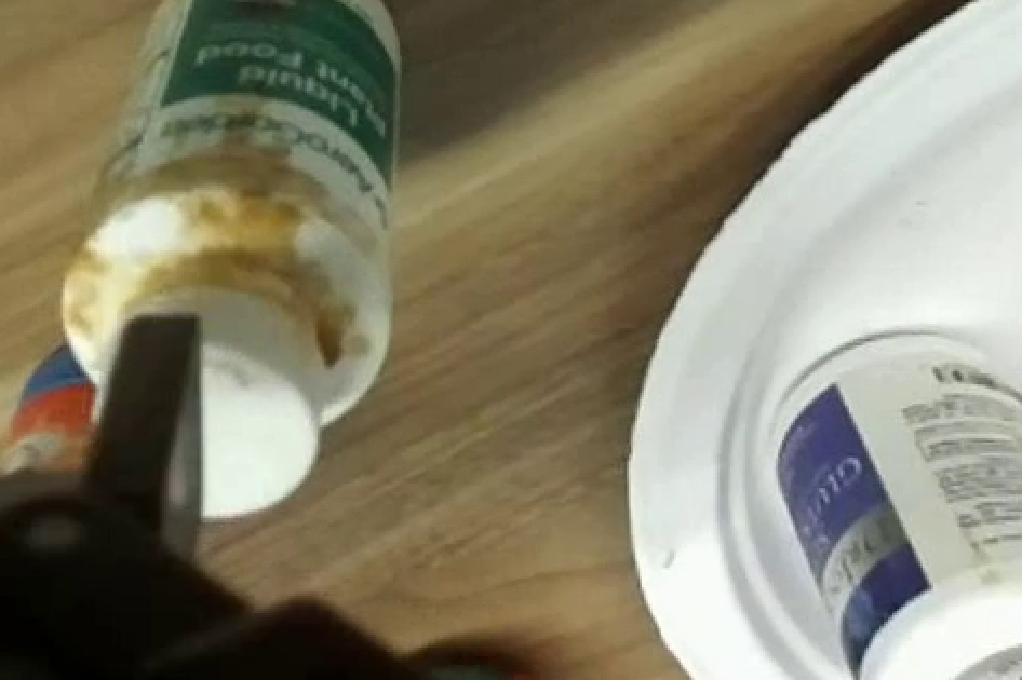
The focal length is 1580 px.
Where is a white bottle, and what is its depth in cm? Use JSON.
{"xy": [243, 197], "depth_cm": 19.1}
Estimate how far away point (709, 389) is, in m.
0.272
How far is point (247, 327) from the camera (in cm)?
18.1
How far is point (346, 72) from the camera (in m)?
0.226
